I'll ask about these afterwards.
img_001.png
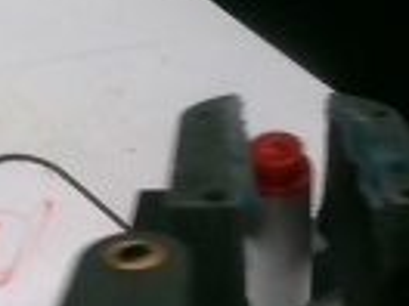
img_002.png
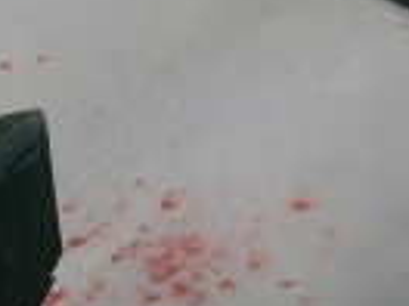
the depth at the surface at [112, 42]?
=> 21.0 cm
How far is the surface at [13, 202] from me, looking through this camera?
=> 9.3 cm
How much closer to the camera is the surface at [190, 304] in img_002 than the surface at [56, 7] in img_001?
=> 29.1 cm
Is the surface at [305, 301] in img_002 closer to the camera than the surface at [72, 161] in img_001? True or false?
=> true
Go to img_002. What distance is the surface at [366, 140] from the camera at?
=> 16.3 cm
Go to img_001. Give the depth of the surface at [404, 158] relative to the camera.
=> 8.8 cm
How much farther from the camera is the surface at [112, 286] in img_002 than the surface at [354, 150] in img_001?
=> 6.1 cm
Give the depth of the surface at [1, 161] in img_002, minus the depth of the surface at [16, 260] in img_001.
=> -14.8 cm
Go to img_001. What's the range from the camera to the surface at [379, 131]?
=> 9.7 cm
